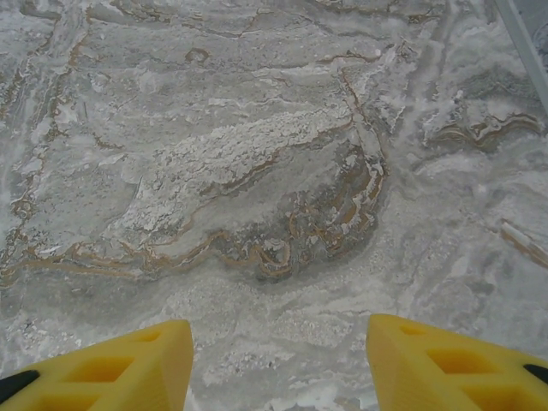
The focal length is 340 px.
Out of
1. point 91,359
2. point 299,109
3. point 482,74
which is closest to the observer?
point 91,359

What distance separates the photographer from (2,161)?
0.18 meters

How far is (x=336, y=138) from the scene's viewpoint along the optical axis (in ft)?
0.69

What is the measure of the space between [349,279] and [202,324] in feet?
0.27

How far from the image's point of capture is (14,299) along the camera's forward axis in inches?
6.58

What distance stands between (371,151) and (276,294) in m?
0.11

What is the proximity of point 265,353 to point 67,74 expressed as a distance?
0.659 feet

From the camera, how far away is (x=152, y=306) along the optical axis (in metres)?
0.17

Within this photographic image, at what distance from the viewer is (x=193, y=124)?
0.664 feet

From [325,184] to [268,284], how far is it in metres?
0.07

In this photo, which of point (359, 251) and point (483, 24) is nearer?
point (359, 251)

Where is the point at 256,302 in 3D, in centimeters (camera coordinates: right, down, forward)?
(-1.0, 5.2, 17.9)

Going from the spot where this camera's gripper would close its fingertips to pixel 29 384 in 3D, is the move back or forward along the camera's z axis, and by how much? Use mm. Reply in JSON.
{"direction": "back", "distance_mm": 33}

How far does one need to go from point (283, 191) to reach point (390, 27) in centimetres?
14.8

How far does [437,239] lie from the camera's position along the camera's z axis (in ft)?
0.65

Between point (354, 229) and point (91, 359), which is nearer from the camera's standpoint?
point (91, 359)

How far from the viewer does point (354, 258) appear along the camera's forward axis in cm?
19.0

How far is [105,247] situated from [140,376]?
13.3cm

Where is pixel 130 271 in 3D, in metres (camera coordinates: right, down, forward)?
(-0.077, 0.035, 0.176)

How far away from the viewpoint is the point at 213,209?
0.19 metres

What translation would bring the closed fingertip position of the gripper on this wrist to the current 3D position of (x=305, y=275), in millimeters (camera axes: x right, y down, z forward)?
(15, 3, 92)

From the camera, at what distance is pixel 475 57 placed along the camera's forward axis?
23.9cm

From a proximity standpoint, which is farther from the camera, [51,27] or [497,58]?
[497,58]

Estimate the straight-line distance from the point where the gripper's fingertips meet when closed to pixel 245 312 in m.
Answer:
0.09

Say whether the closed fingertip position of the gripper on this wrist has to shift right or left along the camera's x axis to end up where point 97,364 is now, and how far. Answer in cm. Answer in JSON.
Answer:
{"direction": "left", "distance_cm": 3.9}

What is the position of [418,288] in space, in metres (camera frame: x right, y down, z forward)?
(0.081, 0.047, 0.190)

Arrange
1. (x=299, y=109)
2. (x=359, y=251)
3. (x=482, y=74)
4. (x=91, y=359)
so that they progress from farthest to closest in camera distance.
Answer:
(x=482, y=74)
(x=299, y=109)
(x=359, y=251)
(x=91, y=359)
